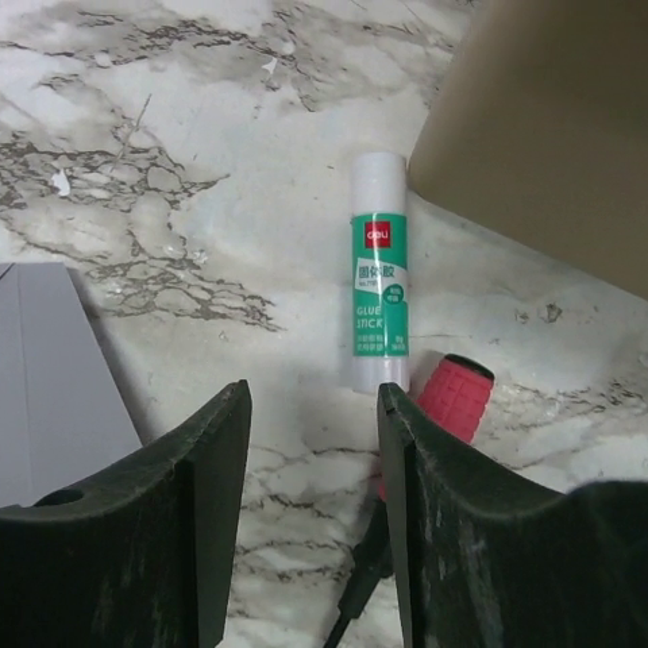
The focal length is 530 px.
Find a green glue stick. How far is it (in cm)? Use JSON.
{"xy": [380, 269], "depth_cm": 17.8}
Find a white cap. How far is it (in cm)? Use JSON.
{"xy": [377, 172], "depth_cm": 18.0}
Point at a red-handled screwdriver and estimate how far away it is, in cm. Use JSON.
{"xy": [455, 394], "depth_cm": 17.4}
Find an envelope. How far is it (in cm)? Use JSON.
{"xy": [11, 412], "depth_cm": 18.2}
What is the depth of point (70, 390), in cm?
18.5
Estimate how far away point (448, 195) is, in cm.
17.3
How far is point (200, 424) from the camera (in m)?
0.112
